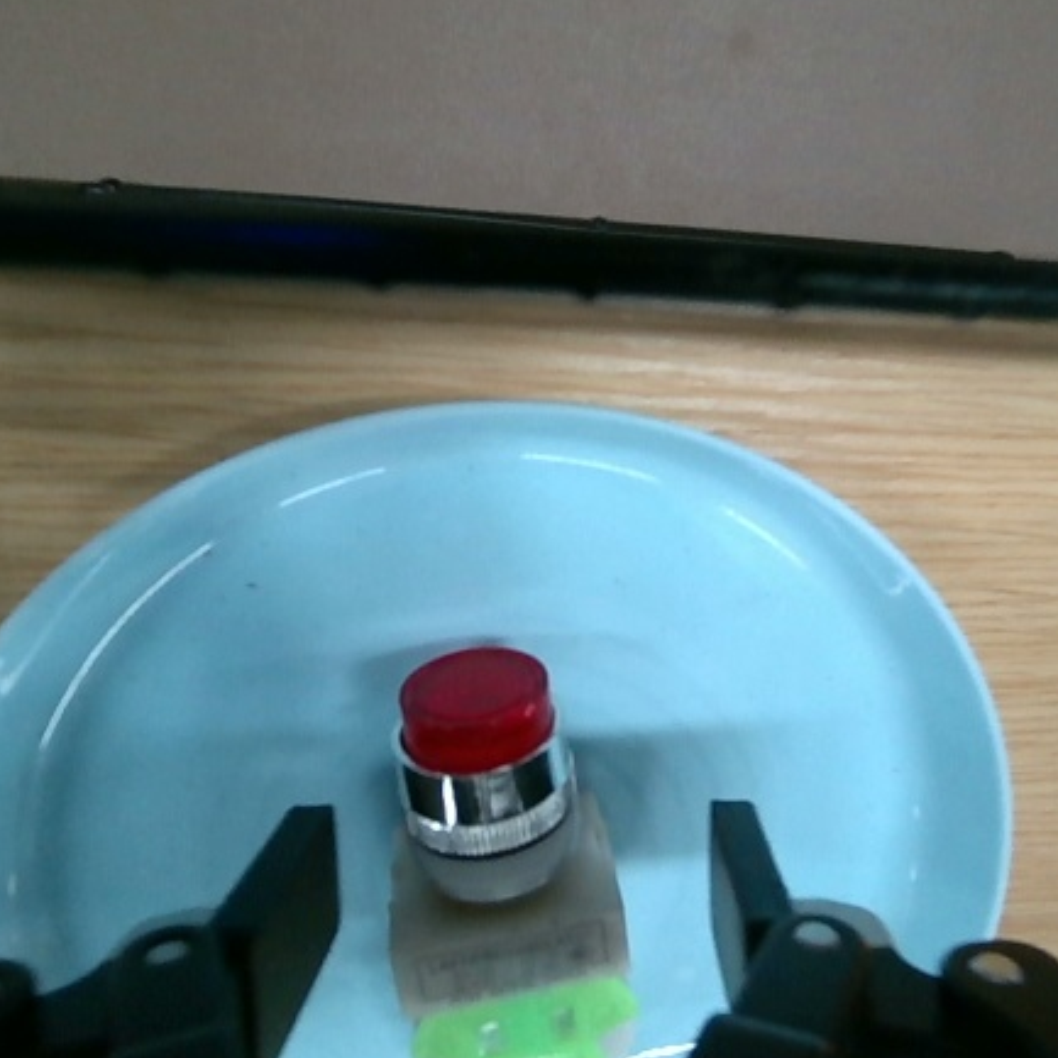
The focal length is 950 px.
Query: distance camera the plate near x=736, y=638
Use mm.
Result: 169 mm
Query: the red button near x=475, y=704, width
Use mm.
Result: 22 mm
Query: The red button near x=475, y=704 — depth? Use mm.
Result: 147 mm
